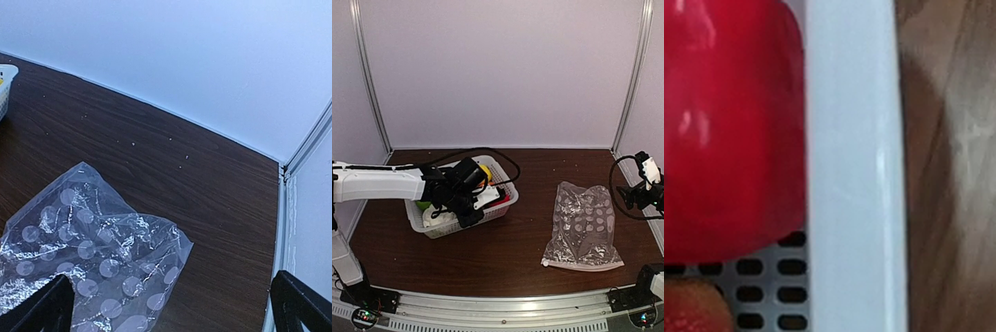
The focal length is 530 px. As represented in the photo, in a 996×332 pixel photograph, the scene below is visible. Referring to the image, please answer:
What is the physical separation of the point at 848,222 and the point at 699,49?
45mm

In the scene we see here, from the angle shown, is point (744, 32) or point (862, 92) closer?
point (862, 92)

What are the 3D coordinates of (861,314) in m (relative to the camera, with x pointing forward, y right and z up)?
(0.071, 0.004, -0.020)

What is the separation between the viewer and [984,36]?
175mm

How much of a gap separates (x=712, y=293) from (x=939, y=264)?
0.073 metres

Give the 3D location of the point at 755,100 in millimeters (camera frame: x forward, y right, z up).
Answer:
(98, -14, 12)

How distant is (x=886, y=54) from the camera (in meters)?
0.076

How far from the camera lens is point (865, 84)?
2.97 inches

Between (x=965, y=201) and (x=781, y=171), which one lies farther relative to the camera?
(x=965, y=201)

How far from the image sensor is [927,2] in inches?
7.18

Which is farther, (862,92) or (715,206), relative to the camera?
(715,206)

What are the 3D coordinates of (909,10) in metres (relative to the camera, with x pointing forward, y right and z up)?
(0.184, 0.028, 0.056)

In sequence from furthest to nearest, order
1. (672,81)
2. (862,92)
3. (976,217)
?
(976,217) → (672,81) → (862,92)

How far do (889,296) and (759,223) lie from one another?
40mm

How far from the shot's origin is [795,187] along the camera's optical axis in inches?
4.14

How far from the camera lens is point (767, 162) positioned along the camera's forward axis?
9.9 cm

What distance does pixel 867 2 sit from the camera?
0.078m

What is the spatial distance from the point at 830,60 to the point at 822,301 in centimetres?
3.5

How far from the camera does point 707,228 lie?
100 millimetres

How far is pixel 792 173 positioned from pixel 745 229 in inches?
0.57

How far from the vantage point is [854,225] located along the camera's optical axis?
0.239ft

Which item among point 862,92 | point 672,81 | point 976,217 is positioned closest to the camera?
point 862,92

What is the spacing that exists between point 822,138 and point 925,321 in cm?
11.0
